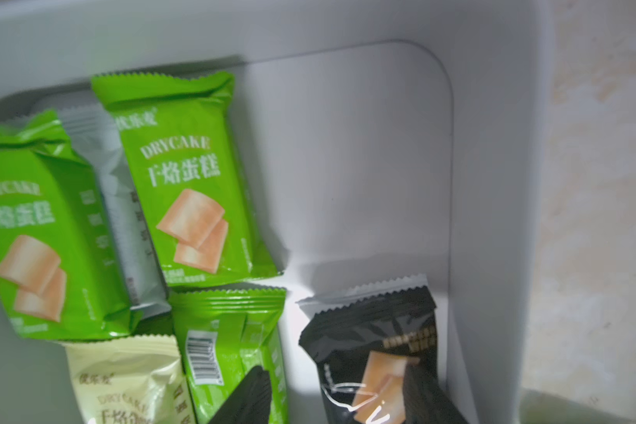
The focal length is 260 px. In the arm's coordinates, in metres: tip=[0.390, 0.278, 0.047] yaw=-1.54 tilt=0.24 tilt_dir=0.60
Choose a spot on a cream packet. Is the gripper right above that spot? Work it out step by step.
Cream packet: at (127, 376)
Where the gripper would land: (340, 365)
Error right in the picture: about -0.087 m
Error up in the picture: about -0.013 m
Picture right, in the arm's axes = (cos(yaw), sin(yaw)) = (cos(-1.54), sin(-1.54)) = (0.031, -1.000)
Picture up, in the arm's axes = (-sin(yaw), cos(yaw)) = (1.000, 0.031)
Move = error right * picture right + error up * picture up = -0.087 * (0.031, -1.000) + (-0.013) * (1.000, 0.031) = (-0.016, 0.087) m
New position = tip + move = (0.390, 0.278) + (-0.016, 0.087) = (0.374, 0.365) m
Distance to move = sqrt((-0.016)^2 + 0.087^2) = 0.088 m
Lined up (within 0.02 m)? 0.088 >= 0.02, so no
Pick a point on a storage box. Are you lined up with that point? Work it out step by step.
Storage box: at (393, 72)
Where the gripper would land: (340, 365)
Error right in the picture: about 0.016 m
Error up in the picture: about 0.097 m
Picture right, in the arm's axes = (cos(yaw), sin(yaw)) = (cos(-1.54), sin(-1.54)) = (0.031, -1.000)
Picture up, in the arm's axes = (-sin(yaw), cos(yaw)) = (1.000, 0.031)
Move = error right * picture right + error up * picture up = 0.016 * (0.031, -1.000) + 0.097 * (1.000, 0.031) = (0.097, -0.013) m
New position = tip + move = (0.390, 0.278) + (0.097, -0.013) = (0.487, 0.265) m
Distance to move = sqrt(0.097^2 + (-0.013)^2) = 0.098 m
Lined up (within 0.02 m)? 0.098 >= 0.02, so no
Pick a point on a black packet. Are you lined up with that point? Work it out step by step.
Black packet: at (365, 340)
Where the gripper would land: (340, 365)
Error right in the picture: about 0.009 m
Error up in the picture: about 0.011 m
Picture right, in the arm's axes = (cos(yaw), sin(yaw)) = (cos(-1.54), sin(-1.54)) = (0.031, -1.000)
Picture up, in the arm's axes = (-sin(yaw), cos(yaw)) = (1.000, 0.031)
Move = error right * picture right + error up * picture up = 0.009 * (0.031, -1.000) + 0.011 * (1.000, 0.031) = (0.011, -0.009) m
New position = tip + move = (0.390, 0.278) + (0.011, -0.009) = (0.401, 0.269) m
Distance to move = sqrt(0.011^2 + (-0.009)^2) = 0.014 m
Lined up (within 0.02 m)? 0.014 < 0.02, so yes
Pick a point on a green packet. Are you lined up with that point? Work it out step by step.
Green packet: at (168, 112)
Where the gripper would land: (340, 365)
Error right in the picture: about -0.059 m
Error up in the picture: about 0.082 m
Picture right, in the arm's axes = (cos(yaw), sin(yaw)) = (cos(-1.54), sin(-1.54)) = (0.031, -1.000)
Picture up, in the arm's axes = (-sin(yaw), cos(yaw)) = (1.000, 0.031)
Move = error right * picture right + error up * picture up = -0.059 * (0.031, -1.000) + 0.082 * (1.000, 0.031) = (0.080, 0.062) m
New position = tip + move = (0.390, 0.278) + (0.080, 0.062) = (0.470, 0.340) m
Distance to move = sqrt(0.080^2 + 0.062^2) = 0.101 m
Lined up (within 0.02 m)? 0.101 >= 0.02, so no
